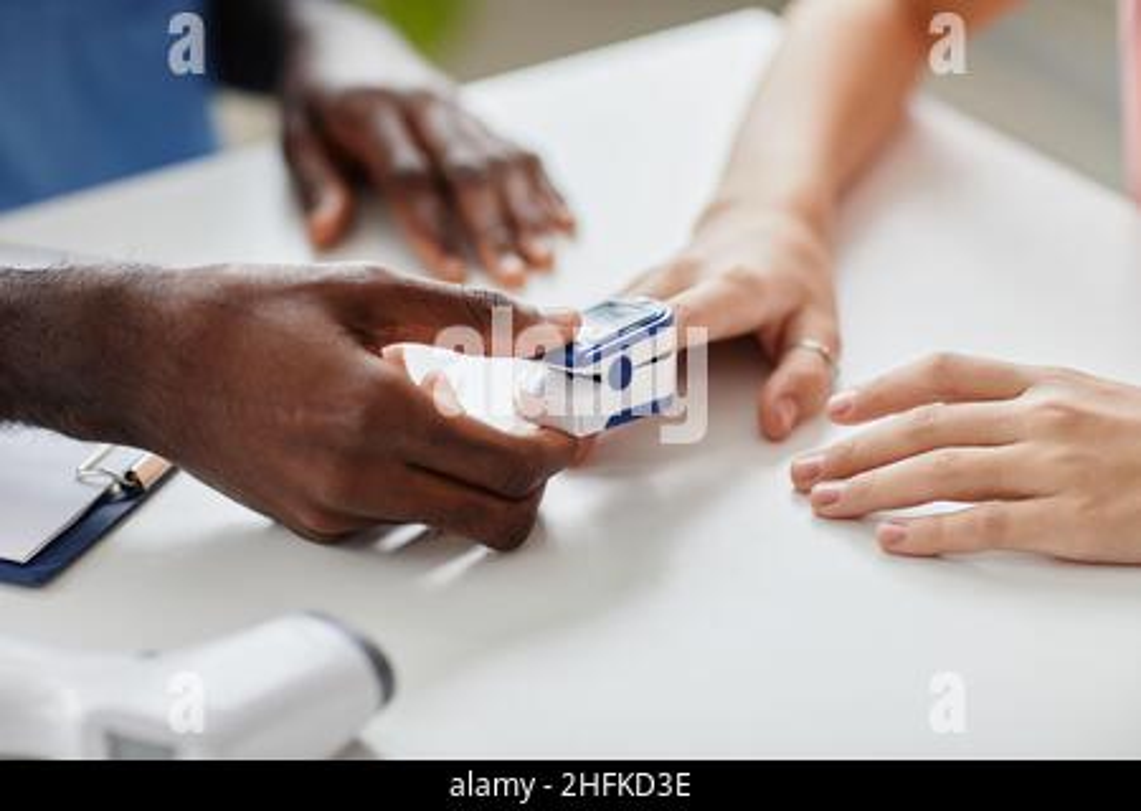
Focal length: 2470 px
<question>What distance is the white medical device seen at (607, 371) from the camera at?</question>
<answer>Roughly 71.6 centimeters</answer>
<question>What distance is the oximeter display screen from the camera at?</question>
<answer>Roughly 72.8 centimeters</answer>
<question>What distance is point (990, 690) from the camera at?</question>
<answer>Roughly 66.3 centimeters</answer>
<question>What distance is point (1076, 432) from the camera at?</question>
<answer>Roughly 72.0 centimeters</answer>
